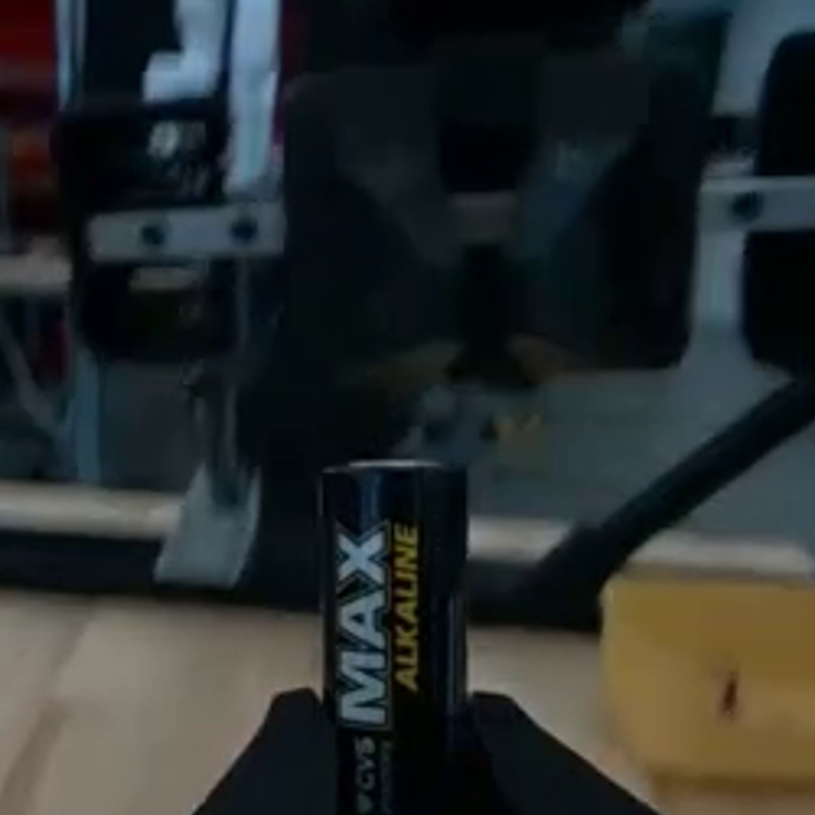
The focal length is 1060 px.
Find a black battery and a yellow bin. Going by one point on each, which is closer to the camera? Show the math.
Black battery: pixel (389, 500), depth ≈ 9.9 cm
Yellow bin: pixel (780, 679), depth ≈ 54.7 cm
Depths: 9.9 < 54.7
Answer: black battery
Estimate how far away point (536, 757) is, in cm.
8.7
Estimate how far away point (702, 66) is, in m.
0.187
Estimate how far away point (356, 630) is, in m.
0.099
